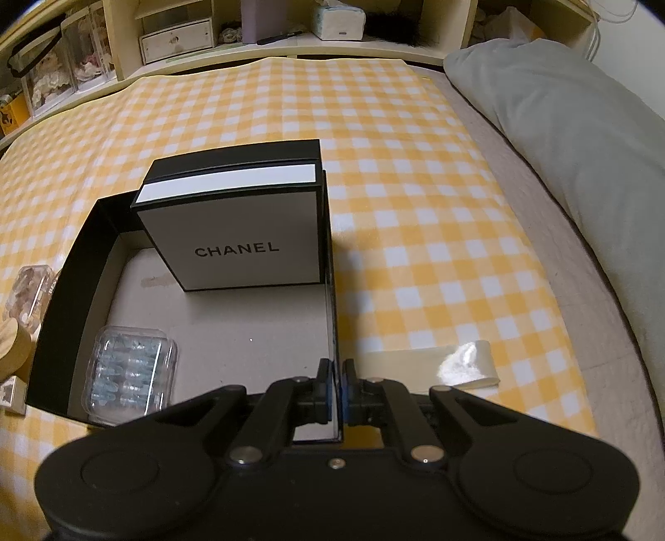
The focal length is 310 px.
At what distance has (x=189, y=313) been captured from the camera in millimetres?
206

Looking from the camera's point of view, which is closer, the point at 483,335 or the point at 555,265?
the point at 483,335

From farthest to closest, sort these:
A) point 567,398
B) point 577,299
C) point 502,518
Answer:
point 577,299 > point 567,398 > point 502,518

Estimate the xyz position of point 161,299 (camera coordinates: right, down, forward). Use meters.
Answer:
(-0.137, 0.009, 0.211)

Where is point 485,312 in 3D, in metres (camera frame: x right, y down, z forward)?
(0.114, 0.019, 0.220)

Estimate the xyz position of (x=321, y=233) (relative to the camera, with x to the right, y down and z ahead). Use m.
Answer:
(-0.010, -0.032, 0.180)

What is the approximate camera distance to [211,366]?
187 mm

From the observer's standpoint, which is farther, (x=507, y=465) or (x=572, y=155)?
(x=572, y=155)

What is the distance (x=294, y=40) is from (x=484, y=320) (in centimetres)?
60.7

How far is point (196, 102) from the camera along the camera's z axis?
358 mm

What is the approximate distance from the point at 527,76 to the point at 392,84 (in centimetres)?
21.5

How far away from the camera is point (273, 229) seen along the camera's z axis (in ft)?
0.56

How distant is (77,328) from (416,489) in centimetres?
24.2

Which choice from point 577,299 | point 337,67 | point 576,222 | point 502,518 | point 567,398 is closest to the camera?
point 502,518

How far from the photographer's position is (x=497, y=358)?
20.0cm

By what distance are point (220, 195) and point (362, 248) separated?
0.13 m

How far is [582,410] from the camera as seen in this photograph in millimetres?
174

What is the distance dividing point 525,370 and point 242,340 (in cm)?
20.6

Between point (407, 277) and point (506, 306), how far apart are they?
3.41 inches

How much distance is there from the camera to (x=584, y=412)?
173mm

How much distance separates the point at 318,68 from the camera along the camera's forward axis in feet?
1.36

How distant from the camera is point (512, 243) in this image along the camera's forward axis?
10.13 inches
